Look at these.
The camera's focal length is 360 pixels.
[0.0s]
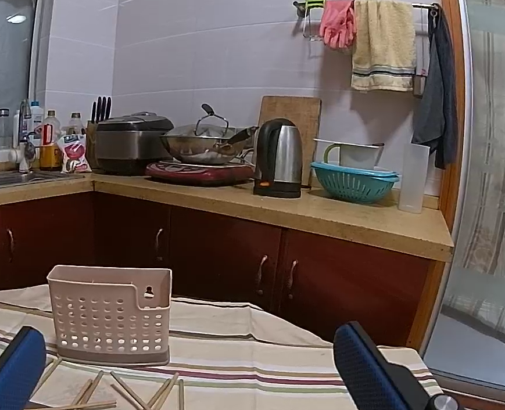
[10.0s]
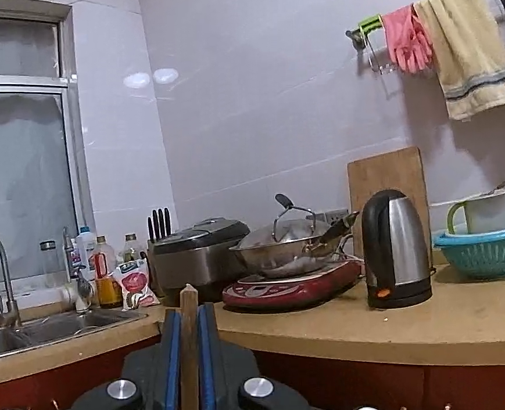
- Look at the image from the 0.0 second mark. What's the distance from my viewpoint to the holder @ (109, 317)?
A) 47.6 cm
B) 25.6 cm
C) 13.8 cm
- A
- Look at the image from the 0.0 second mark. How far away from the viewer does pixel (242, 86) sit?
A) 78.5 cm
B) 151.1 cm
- B
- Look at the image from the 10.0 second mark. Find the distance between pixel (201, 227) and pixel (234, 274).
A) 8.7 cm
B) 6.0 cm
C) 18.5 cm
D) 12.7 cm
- C
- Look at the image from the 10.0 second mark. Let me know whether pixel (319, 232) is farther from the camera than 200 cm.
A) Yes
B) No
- B
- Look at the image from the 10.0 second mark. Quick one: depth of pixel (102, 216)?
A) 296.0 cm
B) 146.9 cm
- B
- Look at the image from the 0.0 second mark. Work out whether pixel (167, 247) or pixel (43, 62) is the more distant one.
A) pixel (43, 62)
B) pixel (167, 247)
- A
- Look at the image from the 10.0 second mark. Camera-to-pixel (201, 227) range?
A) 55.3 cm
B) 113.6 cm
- B
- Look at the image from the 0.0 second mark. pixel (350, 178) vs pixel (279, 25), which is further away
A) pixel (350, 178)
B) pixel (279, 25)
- B
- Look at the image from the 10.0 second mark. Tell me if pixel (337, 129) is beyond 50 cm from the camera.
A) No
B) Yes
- B
